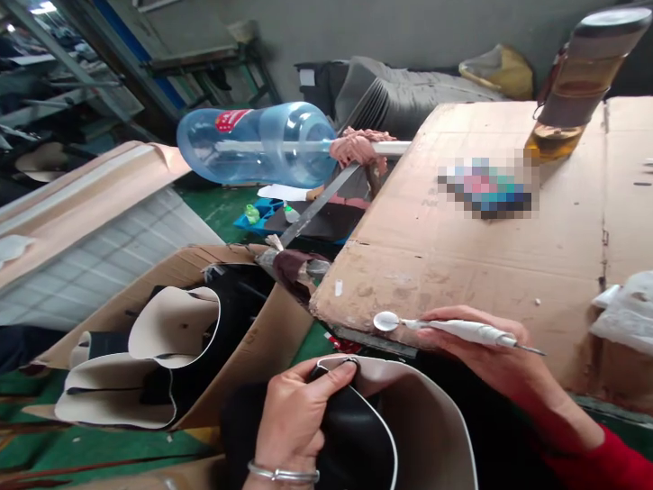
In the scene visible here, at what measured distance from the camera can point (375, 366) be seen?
27.9cm

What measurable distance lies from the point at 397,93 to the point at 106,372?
1325mm

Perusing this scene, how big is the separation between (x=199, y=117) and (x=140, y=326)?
2.378 feet

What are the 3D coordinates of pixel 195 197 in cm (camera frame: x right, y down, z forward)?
(-90.4, -42.4, 214.2)

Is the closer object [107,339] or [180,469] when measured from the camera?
[180,469]

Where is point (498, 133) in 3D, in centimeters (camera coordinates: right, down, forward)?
(34.0, -28.8, 55.4)

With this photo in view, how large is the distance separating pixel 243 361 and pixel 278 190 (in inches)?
47.83

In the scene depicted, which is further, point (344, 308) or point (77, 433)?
point (77, 433)

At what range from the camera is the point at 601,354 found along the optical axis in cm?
25.1

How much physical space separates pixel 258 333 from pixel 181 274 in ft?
1.759

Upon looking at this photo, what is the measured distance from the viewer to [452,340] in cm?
25.1

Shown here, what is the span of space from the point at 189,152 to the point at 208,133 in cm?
8.5

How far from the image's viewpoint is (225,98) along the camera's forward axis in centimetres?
196.1

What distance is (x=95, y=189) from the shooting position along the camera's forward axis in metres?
1.141

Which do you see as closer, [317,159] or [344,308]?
[344,308]

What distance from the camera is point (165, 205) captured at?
113.1 centimetres

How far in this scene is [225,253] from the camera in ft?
3.409

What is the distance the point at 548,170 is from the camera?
0.450 metres

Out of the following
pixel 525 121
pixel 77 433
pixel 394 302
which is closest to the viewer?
pixel 394 302

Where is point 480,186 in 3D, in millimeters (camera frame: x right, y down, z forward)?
(254, -126, 454)

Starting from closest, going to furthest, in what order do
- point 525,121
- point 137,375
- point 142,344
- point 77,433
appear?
point 525,121, point 142,344, point 137,375, point 77,433

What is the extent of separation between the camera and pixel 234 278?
3.483 feet

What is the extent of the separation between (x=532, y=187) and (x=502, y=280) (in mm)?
196
